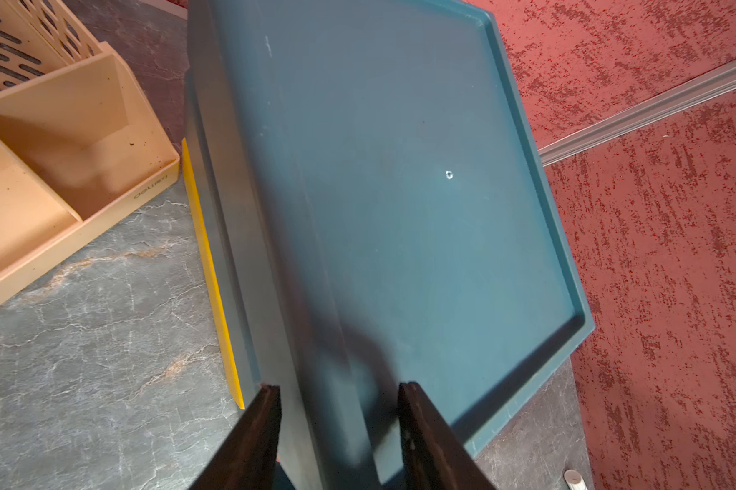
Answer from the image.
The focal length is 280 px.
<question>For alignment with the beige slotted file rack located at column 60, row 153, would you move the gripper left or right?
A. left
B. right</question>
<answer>A. left</answer>
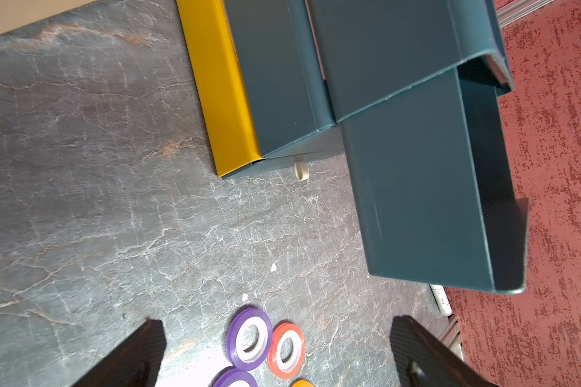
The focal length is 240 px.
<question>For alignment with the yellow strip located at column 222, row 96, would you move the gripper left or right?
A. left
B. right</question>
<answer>A. left</answer>
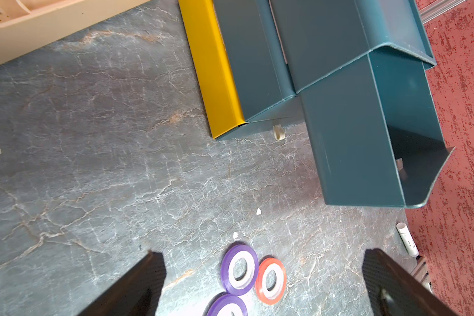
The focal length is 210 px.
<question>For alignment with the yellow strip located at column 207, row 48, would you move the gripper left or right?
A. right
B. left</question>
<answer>B. left</answer>
